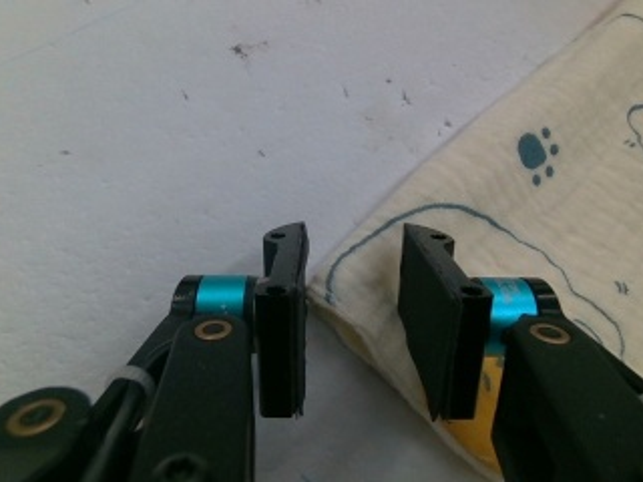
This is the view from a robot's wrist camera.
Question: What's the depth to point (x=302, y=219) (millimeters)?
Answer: 123 millimeters.

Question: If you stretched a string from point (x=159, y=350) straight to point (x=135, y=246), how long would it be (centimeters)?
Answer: 5.1 centimeters.

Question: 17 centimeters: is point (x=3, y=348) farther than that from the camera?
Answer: No.

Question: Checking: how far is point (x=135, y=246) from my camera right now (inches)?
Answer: 4.4 inches.

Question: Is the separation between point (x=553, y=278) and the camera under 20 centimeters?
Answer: Yes.

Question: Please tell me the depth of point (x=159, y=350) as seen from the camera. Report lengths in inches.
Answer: 2.8 inches.

